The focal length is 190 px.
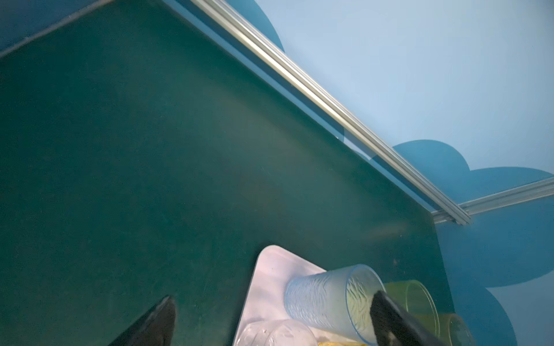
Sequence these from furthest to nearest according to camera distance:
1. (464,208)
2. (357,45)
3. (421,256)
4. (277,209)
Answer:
(464,208), (421,256), (357,45), (277,209)

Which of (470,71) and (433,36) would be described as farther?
(470,71)

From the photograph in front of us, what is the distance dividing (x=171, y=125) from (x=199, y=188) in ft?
0.377

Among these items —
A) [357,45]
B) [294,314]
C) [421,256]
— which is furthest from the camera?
[421,256]

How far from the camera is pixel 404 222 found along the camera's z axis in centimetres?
63.8

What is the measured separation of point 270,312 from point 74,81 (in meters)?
0.432

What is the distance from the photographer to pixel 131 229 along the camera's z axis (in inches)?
9.96

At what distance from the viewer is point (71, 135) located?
0.839 ft

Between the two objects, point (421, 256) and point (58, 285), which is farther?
point (421, 256)

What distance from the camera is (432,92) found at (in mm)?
478

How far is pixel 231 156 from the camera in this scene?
14.74 inches

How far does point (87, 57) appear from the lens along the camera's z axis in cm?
30.3

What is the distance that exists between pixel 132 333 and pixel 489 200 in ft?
3.341

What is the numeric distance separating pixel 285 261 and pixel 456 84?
552mm

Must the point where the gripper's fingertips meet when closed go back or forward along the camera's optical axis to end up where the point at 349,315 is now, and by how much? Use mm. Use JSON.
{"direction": "forward", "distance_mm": 119}

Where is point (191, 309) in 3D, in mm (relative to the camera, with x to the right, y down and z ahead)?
(-107, 146, 255)

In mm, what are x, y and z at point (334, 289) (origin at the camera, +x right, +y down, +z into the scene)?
(75, 113, 236)

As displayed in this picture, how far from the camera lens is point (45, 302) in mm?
195

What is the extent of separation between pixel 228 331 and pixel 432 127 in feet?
2.232

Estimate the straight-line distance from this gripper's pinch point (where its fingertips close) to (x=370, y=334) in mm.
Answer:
200

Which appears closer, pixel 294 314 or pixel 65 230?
pixel 65 230

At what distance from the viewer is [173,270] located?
260mm

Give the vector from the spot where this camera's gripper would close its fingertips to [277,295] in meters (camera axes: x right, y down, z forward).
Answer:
(0.009, 0.111, 0.226)

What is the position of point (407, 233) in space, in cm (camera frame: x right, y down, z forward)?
(43.4, 13.0, 62.3)

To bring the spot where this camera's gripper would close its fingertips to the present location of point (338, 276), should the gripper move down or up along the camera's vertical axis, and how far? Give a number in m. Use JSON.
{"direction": "down", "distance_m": 0.051}

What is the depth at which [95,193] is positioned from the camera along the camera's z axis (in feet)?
0.810

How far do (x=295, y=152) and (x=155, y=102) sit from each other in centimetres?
29.9
